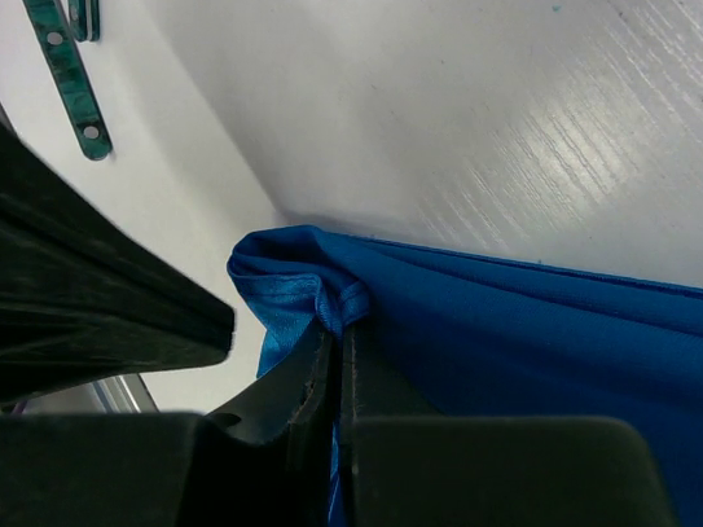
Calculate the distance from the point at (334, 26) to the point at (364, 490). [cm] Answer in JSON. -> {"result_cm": 12.4}
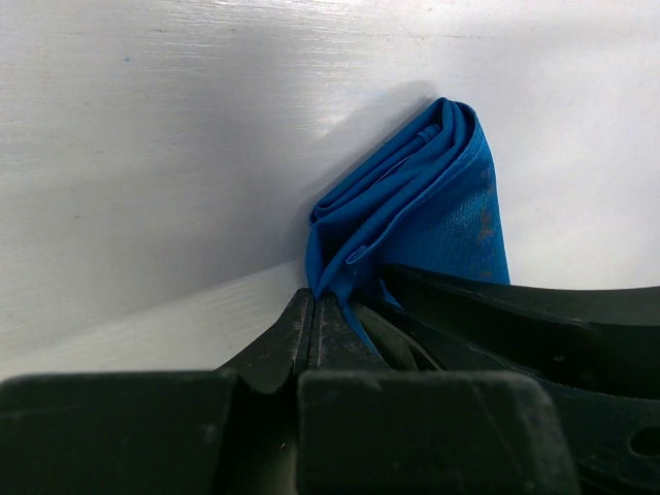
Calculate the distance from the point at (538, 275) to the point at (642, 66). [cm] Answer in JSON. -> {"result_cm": 14.4}
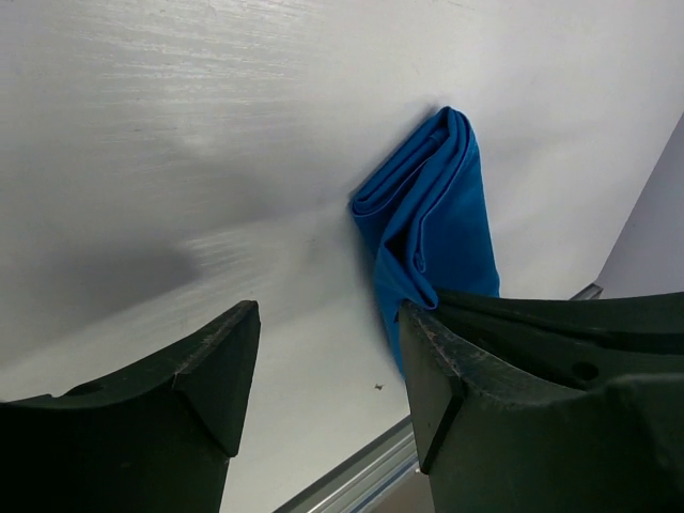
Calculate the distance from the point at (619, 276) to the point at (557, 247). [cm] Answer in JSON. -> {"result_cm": 33.3}
